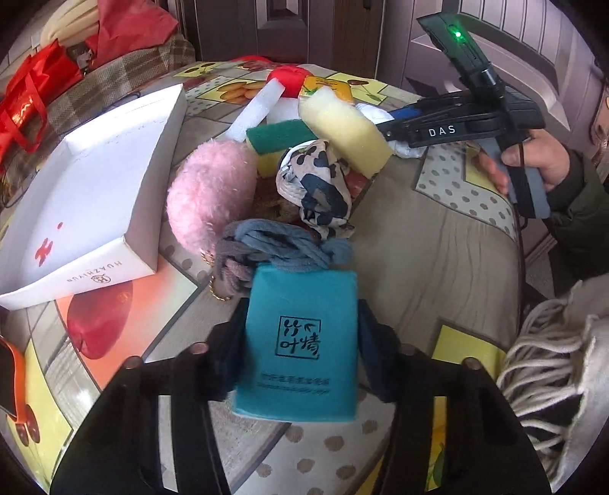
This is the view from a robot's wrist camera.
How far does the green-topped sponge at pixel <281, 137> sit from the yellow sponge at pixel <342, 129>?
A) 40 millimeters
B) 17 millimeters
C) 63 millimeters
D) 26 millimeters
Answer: C
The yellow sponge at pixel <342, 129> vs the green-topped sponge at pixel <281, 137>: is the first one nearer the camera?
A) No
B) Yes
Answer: B
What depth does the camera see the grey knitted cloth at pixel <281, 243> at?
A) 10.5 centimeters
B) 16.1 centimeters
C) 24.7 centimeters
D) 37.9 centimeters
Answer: A
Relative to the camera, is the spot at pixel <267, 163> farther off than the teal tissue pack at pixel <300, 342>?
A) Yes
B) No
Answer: A
